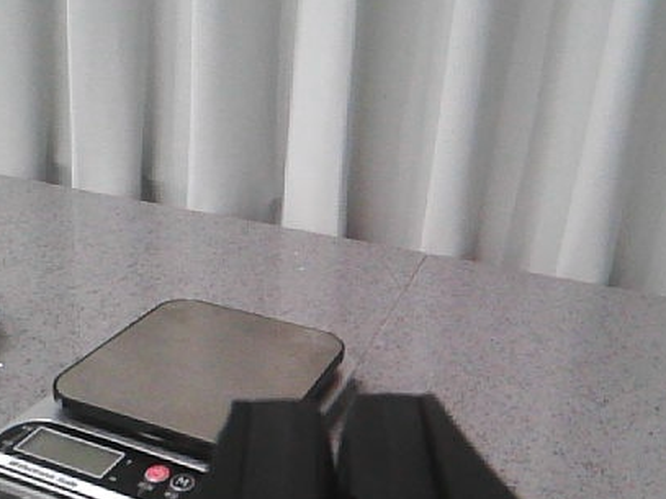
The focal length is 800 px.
[INFO] the scale near x=174, y=398 depth: 449 millimetres.
[INFO] nearer item, the spot at x=69, y=278 vs the spot at x=210, y=193: The spot at x=69, y=278.
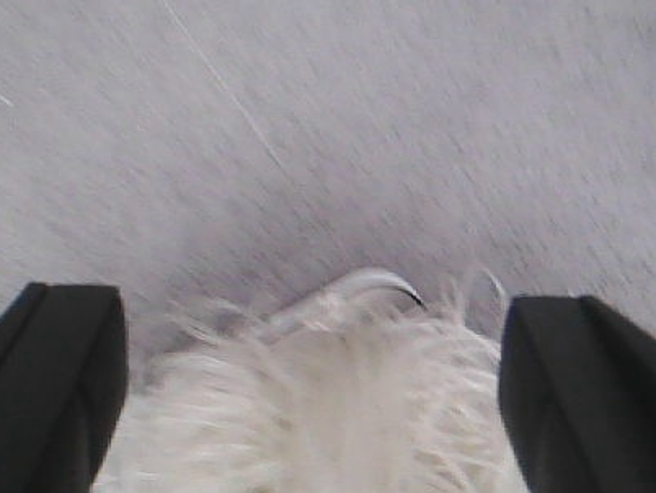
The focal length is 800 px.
[INFO] the blurred vermicelli near x=320, y=457 depth: 293 millimetres.
[INFO] nearer item, the spot at x=18, y=319 vs the spot at x=150, y=75: The spot at x=18, y=319.
